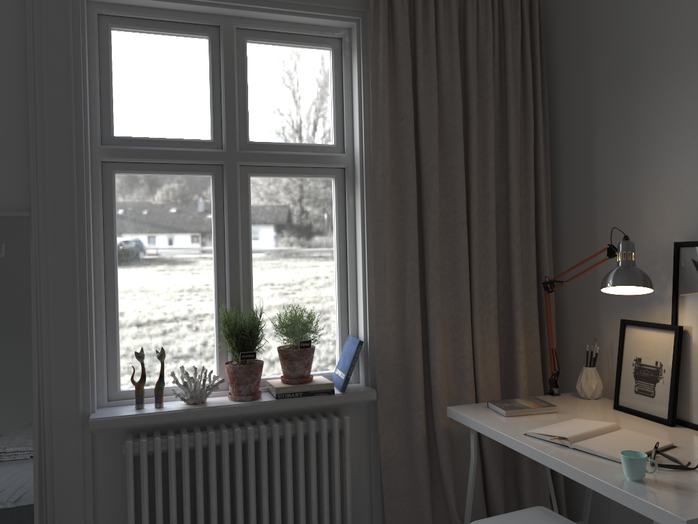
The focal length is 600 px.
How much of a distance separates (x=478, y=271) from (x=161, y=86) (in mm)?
1500

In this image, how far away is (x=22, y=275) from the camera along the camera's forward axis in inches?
82.4

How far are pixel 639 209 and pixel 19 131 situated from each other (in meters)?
2.28

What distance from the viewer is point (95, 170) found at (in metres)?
2.27

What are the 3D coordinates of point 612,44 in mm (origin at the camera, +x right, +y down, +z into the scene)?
(1042, -851, 2392)

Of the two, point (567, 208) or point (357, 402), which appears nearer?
point (357, 402)

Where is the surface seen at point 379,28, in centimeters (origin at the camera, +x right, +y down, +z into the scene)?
(12, -93, 245)

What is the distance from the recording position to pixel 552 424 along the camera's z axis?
2018mm

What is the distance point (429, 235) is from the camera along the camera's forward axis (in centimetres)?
247

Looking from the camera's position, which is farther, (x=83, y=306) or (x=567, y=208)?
(x=567, y=208)

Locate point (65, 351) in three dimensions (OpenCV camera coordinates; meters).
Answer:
(-1.01, 0.33, 2.15)

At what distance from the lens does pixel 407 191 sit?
97.0 inches

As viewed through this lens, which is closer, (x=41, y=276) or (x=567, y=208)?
(x=41, y=276)

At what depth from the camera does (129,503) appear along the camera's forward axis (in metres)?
2.11

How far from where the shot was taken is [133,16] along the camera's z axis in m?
2.33

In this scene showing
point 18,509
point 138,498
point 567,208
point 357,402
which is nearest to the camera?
point 18,509

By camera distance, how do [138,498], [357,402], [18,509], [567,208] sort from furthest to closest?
1. [567,208]
2. [357,402]
3. [138,498]
4. [18,509]

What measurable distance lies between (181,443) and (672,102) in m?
2.13

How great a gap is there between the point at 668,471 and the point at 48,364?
1.99 meters

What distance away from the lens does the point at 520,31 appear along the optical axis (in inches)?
105

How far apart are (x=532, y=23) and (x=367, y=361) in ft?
5.49

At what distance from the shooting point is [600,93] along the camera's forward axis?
2.46m

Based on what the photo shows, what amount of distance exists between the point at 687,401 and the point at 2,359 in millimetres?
2305
